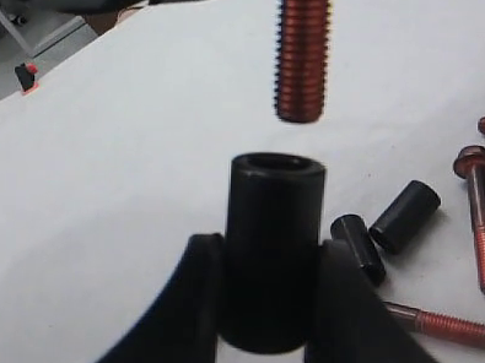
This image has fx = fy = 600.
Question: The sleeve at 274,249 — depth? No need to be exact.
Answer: Approximately 11 cm.

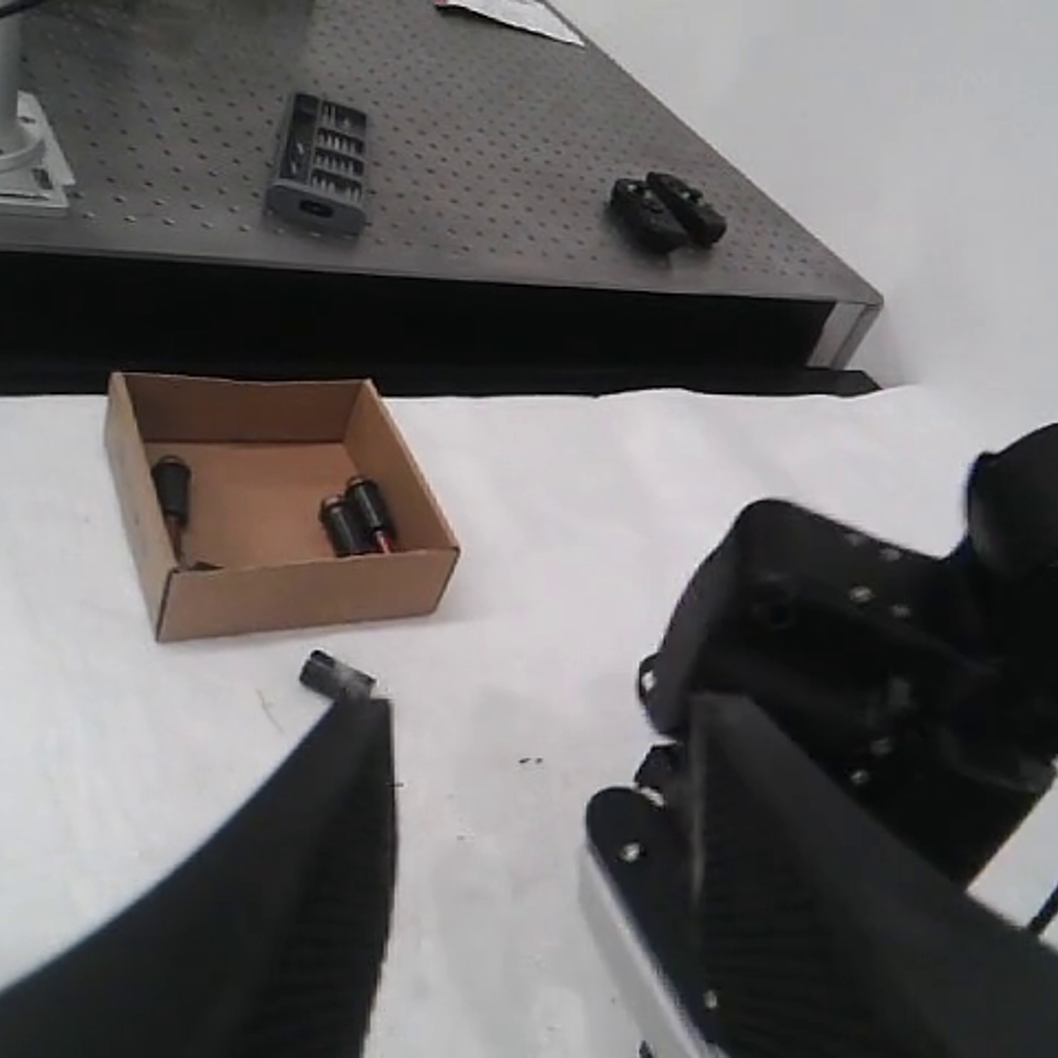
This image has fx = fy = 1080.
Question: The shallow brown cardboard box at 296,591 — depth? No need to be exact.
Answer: Approximately 53 cm.

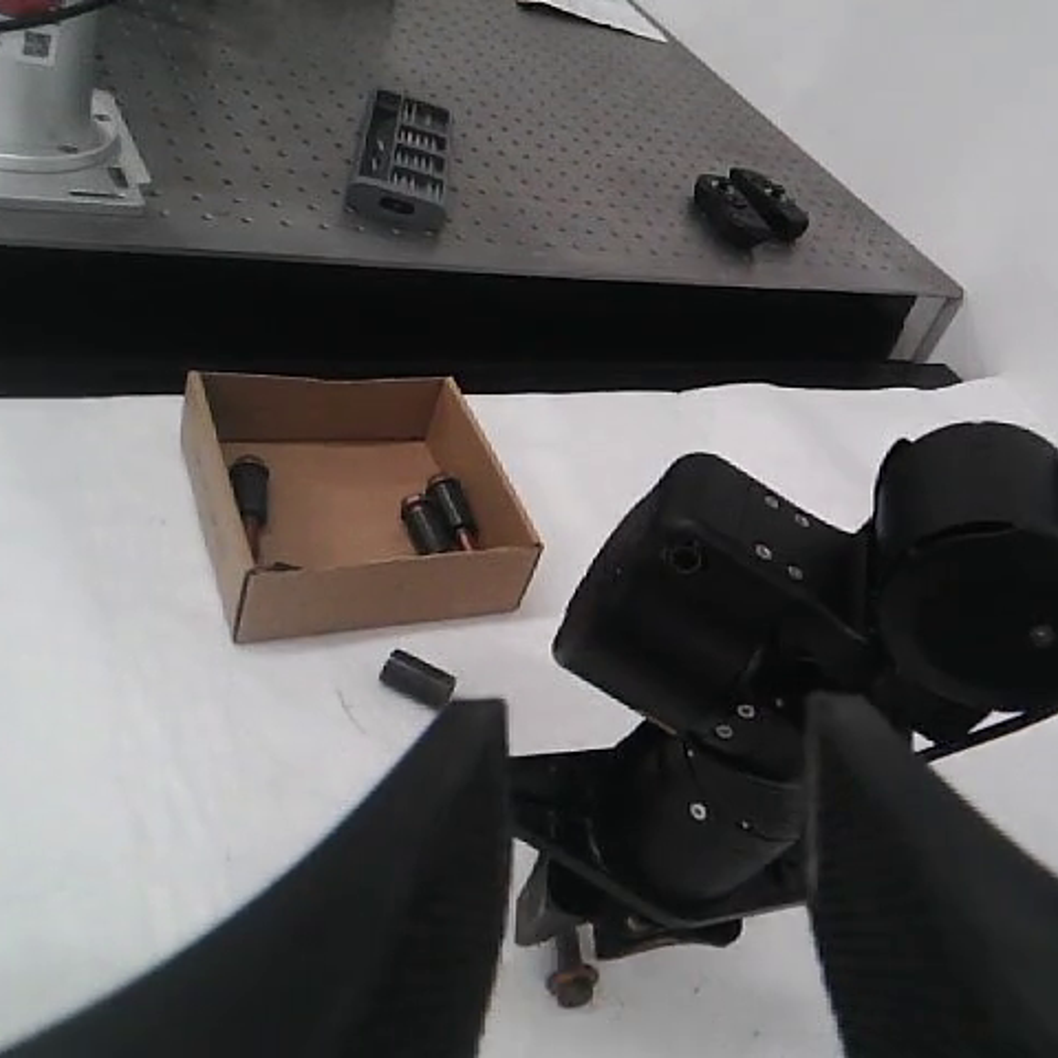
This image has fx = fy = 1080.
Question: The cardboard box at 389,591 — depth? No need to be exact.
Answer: Approximately 53 cm.

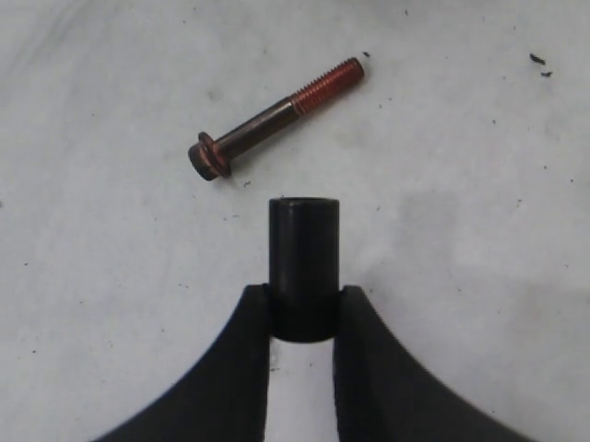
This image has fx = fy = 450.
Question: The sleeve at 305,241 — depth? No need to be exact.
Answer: Approximately 11 cm.

